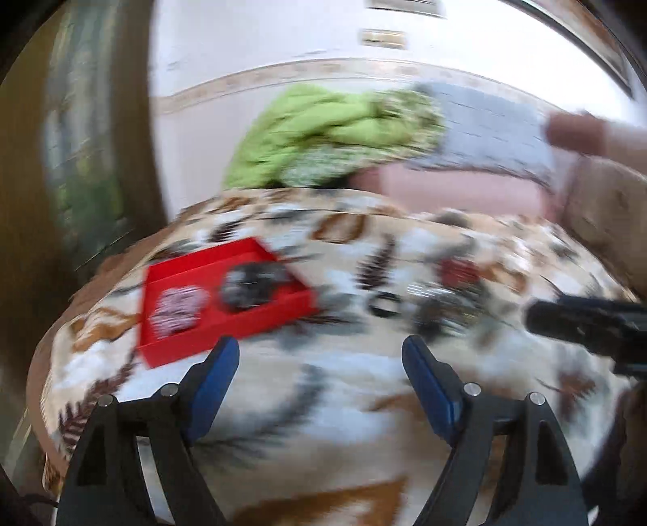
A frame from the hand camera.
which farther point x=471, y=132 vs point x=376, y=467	Point x=471, y=132.
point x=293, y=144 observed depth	0.72 m.
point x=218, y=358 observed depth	0.09 m.
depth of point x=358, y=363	0.25 m.
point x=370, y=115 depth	0.67 m.
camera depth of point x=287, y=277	0.34 m.
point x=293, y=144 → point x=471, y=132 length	0.60 m.
